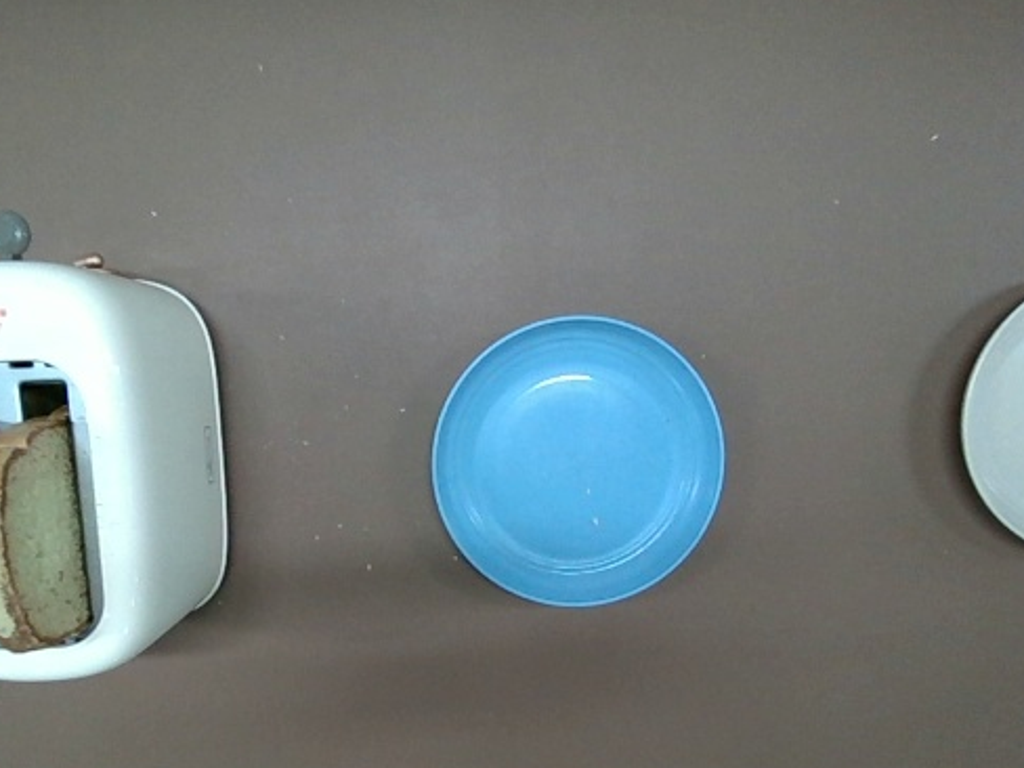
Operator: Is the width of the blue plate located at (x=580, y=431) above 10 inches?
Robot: No
